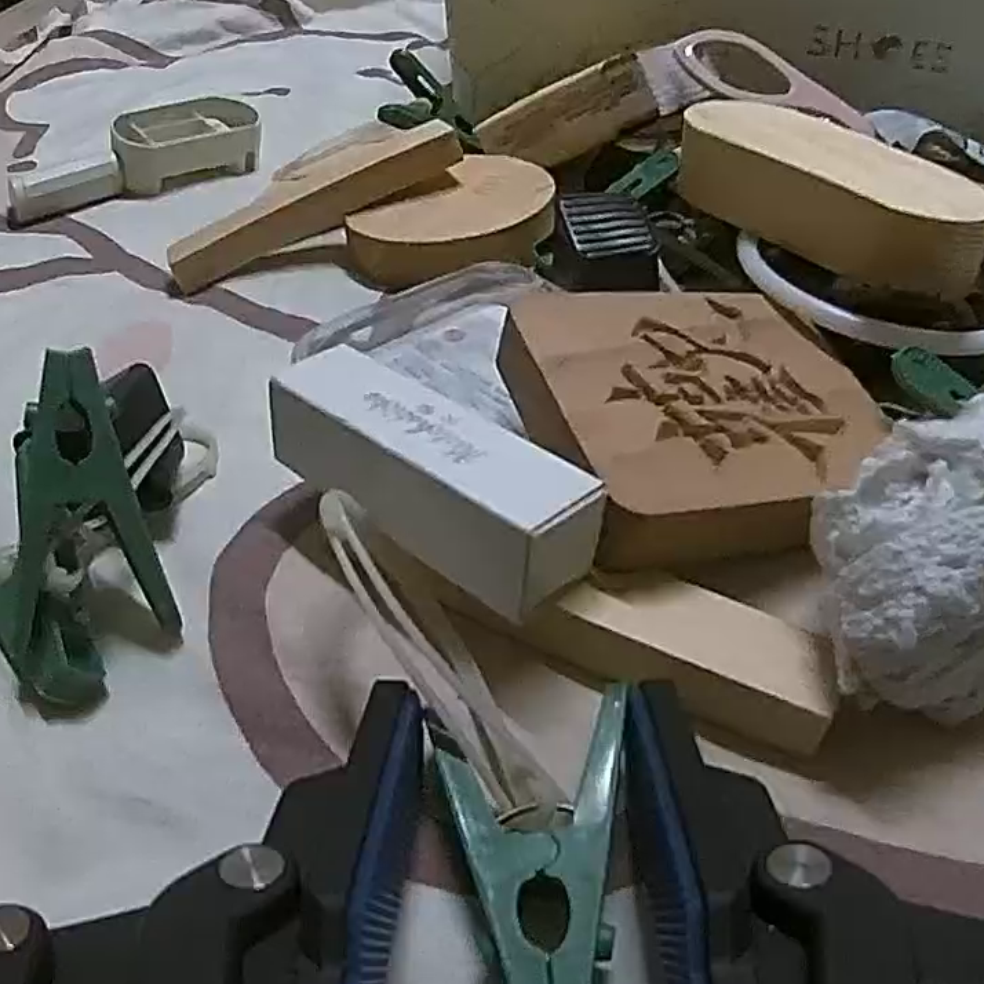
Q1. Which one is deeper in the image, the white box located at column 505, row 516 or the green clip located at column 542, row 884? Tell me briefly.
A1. the white box

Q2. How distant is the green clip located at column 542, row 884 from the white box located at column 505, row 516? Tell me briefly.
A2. Somewhere around 53 mm.

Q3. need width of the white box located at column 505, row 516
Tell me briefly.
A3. About 25 mm across.

